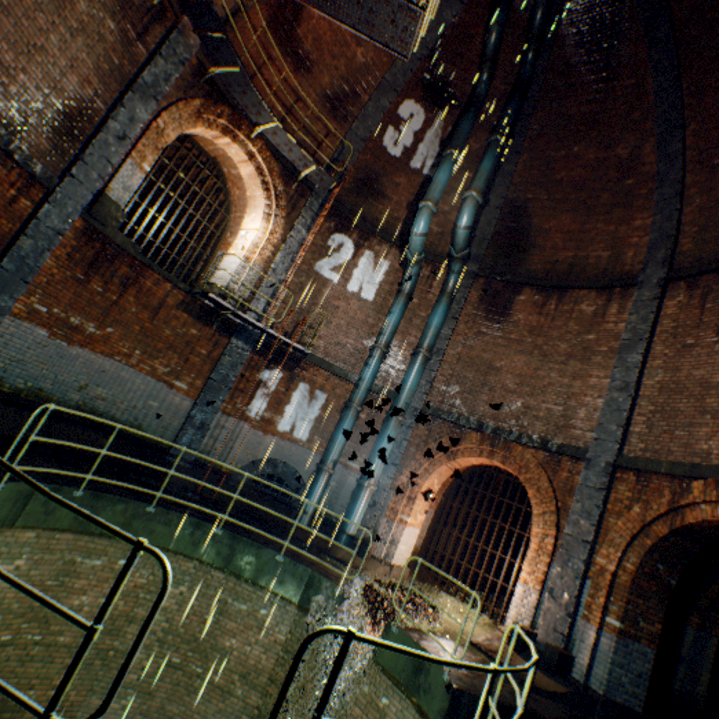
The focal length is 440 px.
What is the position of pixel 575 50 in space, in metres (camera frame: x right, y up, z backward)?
(6.54, 9.38, -13.08)

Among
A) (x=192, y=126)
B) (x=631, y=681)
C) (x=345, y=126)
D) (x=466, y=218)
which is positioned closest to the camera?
(x=631, y=681)

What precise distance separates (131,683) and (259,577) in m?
3.03

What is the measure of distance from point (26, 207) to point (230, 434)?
7.19m

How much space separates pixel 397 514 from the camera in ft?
41.0

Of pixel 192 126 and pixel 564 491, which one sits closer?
pixel 564 491

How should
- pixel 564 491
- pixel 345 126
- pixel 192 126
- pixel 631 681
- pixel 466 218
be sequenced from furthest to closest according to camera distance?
pixel 345 126
pixel 466 218
pixel 192 126
pixel 564 491
pixel 631 681

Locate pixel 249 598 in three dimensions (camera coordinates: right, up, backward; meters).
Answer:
(-2.33, -5.10, -9.54)

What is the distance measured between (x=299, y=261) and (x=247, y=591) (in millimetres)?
9171

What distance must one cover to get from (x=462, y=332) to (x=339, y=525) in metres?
6.93

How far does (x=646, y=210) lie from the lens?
40.0 feet

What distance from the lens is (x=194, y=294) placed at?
12142mm

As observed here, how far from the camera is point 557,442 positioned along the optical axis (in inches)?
437

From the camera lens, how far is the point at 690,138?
1137cm

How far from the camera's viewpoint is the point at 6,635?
25.1ft

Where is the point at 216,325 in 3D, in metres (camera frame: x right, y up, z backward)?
(-4.09, 0.98, -12.81)

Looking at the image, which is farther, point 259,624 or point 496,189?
point 496,189

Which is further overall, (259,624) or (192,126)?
(192,126)

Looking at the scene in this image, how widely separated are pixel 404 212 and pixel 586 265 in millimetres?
6187

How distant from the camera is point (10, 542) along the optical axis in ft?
24.0

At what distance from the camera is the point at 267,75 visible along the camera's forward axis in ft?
41.7

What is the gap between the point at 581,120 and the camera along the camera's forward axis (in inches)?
533

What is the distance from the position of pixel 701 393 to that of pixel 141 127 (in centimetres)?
1365
